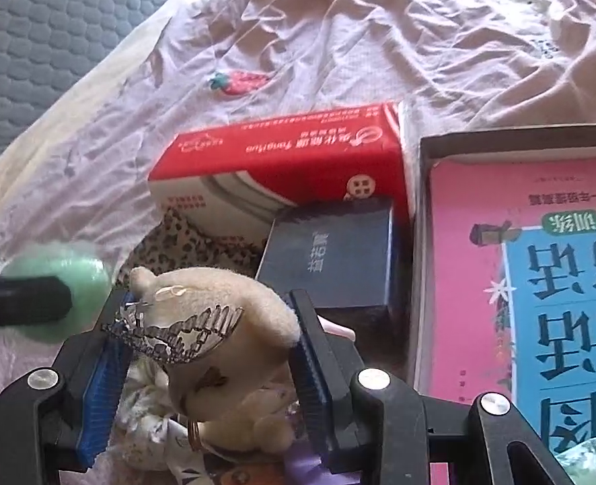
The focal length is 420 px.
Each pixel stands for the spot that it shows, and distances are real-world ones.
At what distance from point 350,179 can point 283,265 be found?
0.063 m

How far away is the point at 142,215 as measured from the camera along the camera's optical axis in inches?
14.94

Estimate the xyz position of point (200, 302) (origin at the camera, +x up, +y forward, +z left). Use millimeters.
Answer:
(-15, 100, 24)

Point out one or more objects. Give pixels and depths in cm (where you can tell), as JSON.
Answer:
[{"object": "cream plush toy", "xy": [220, 337], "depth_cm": 9.8}, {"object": "pink book", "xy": [577, 296]}, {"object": "crumpled floral cloth", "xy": [153, 411], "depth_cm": 22.0}, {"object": "silvery tiara", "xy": [175, 331], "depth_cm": 9.6}]

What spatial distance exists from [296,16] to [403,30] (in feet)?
0.610

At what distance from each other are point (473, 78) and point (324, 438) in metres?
0.405

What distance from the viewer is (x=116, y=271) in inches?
12.71

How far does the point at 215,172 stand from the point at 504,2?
50.4 centimetres

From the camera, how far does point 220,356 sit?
0.101 meters

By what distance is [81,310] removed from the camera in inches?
6.00

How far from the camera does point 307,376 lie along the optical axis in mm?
93

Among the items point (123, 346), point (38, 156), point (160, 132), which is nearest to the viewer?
point (123, 346)

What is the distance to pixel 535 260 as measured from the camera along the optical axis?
0.239 metres

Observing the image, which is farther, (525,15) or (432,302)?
(525,15)

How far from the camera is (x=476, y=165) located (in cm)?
29.3

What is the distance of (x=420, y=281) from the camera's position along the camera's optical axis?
225mm

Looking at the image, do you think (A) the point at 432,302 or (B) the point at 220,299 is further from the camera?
(A) the point at 432,302

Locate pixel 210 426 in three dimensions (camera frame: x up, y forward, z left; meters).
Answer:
(-0.095, 0.195, 0.041)
